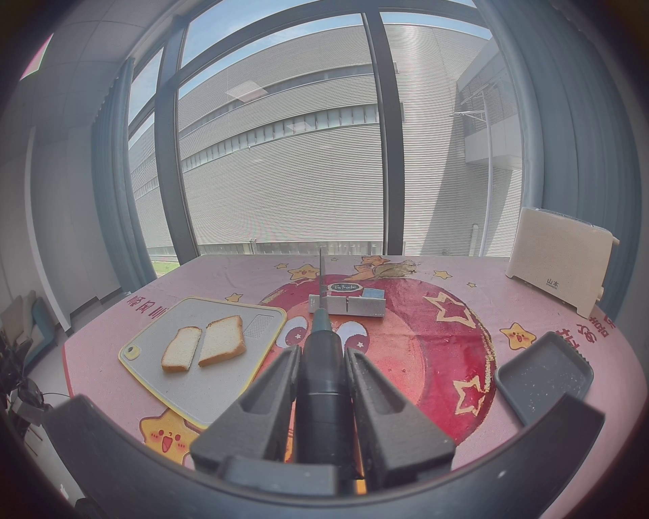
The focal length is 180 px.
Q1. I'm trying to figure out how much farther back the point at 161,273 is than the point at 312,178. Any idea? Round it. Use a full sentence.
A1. The range offset of the point at 161,273 beyond the point at 312,178 is 0.63 m.

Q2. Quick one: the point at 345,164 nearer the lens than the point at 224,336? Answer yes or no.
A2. No.

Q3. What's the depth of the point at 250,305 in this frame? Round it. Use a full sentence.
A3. The distance between the lens and the point at 250,305 is 0.29 m.

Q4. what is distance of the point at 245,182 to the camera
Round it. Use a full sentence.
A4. The distance between the camera and the point at 245,182 comes out to 0.91 m.

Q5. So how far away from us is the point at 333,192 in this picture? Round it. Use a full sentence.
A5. From the viewpoint of this photo, the point at 333,192 is 0.81 m away.

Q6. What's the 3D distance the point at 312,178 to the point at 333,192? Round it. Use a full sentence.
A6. The point at 312,178 and the point at 333,192 are 0.13 m apart.

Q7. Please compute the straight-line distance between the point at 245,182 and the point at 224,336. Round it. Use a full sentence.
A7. The actual distance between the point at 245,182 and the point at 224,336 is close to 0.94 m.

